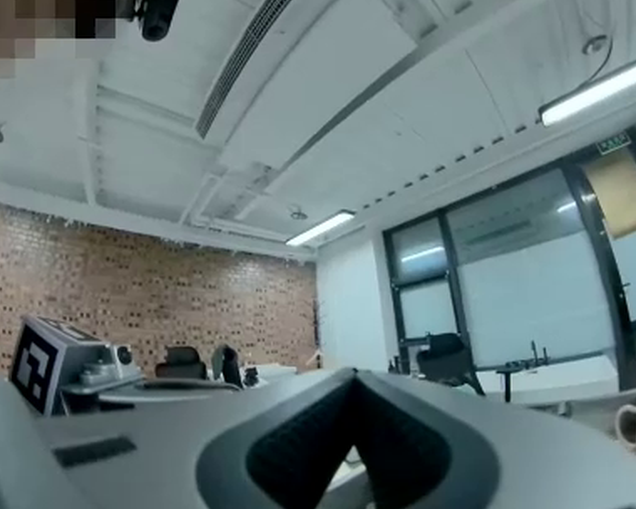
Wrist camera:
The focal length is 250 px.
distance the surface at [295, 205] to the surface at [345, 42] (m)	2.43
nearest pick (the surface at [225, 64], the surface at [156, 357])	surface at [225, 64]
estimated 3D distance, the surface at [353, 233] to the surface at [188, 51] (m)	3.39
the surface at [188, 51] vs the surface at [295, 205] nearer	surface at [188, 51]
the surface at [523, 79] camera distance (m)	1.51
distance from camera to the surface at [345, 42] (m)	1.10
